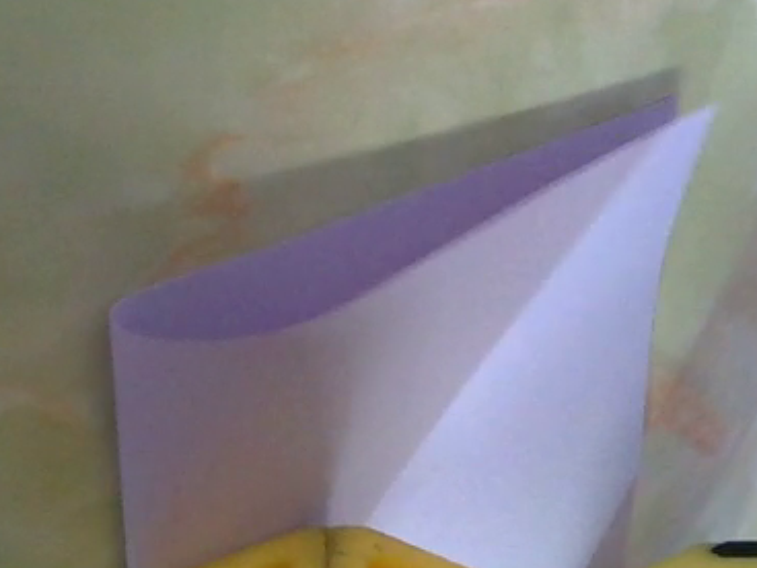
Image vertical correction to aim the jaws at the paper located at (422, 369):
up
